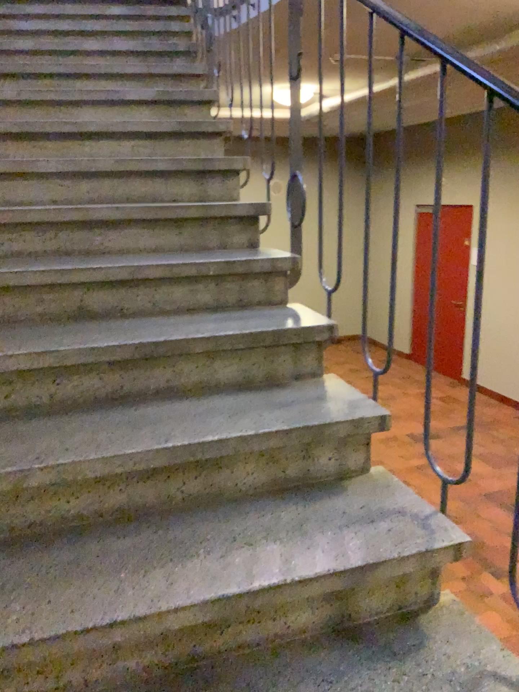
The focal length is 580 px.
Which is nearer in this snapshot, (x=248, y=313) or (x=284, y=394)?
(x=284, y=394)

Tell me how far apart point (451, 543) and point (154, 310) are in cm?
109

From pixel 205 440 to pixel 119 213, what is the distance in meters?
1.04

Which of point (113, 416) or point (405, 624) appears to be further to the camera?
point (113, 416)

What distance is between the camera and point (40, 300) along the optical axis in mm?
1731

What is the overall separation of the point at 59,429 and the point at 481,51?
375 centimetres

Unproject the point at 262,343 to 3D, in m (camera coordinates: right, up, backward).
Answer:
(0.01, -0.01, -1.62)

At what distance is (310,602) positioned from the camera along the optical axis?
3.80 ft

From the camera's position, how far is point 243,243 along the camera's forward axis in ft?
6.85

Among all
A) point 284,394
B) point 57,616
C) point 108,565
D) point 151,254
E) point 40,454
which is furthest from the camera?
point 151,254

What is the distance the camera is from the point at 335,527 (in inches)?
48.4

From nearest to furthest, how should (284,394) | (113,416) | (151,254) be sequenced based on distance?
1. (113,416)
2. (284,394)
3. (151,254)

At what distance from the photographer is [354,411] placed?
4.68ft

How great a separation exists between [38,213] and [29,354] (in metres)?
0.77

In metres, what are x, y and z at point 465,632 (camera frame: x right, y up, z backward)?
(0.41, -0.59, -1.15)

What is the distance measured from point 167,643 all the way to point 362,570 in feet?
1.29

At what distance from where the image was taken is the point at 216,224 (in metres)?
2.10

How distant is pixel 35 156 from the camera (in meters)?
2.23

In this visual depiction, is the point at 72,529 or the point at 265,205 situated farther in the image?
the point at 265,205

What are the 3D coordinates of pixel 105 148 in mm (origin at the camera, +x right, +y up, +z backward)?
(-620, 769, -2342)

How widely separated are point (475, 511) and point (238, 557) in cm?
368

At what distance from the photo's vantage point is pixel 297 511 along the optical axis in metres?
1.30

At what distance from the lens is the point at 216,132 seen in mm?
2459
